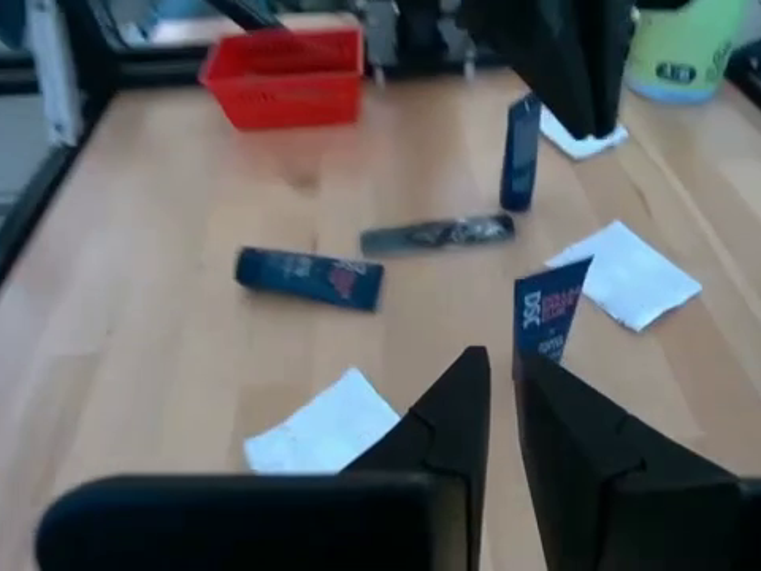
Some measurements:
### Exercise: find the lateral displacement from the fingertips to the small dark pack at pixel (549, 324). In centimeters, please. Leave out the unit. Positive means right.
+4.0

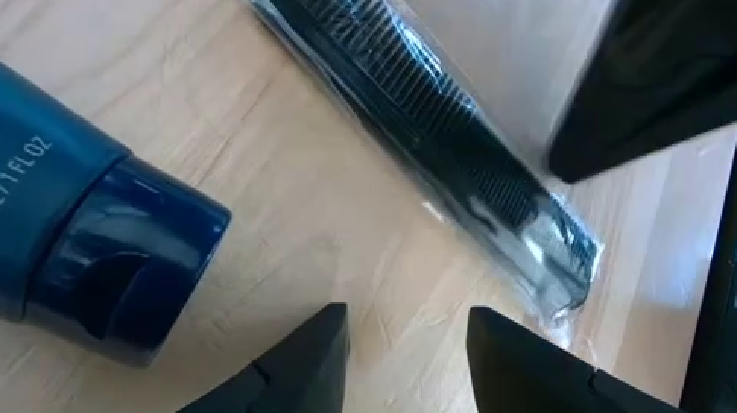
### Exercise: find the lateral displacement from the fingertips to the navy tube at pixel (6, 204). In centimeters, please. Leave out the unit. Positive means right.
-5.7

